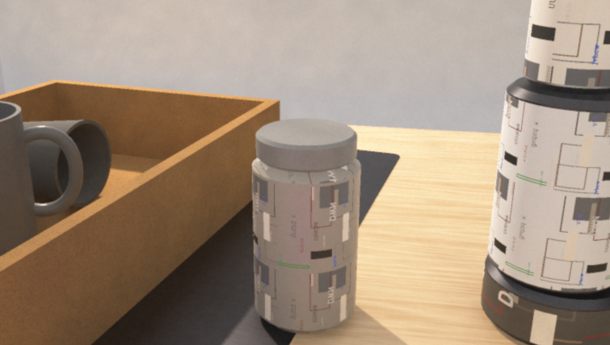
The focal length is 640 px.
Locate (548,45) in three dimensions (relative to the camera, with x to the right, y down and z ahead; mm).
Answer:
(125, -65, 325)

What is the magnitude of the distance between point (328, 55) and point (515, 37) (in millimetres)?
259

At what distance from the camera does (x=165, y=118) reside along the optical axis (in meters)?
0.637

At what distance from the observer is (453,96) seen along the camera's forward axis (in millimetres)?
904

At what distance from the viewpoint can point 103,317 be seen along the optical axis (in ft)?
1.218

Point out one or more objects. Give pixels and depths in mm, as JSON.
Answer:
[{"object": "can", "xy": [565, 187], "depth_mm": 327}, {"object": "mug", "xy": [3, 181], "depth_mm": 429}, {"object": "jar", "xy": [305, 223], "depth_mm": 344}]

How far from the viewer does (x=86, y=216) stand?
348mm

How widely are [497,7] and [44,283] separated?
0.717m

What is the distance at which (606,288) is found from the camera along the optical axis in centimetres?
35.1

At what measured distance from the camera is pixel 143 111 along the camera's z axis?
64.3cm

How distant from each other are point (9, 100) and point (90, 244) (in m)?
0.326

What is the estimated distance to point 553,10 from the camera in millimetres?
319

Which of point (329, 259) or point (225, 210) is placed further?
point (225, 210)

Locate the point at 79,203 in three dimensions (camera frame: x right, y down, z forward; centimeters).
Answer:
(-19.0, 2.6, 53.5)

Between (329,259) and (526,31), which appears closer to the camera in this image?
(329,259)

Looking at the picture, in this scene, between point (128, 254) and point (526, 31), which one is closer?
point (128, 254)

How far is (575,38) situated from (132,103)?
453mm

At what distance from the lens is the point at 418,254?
471 millimetres
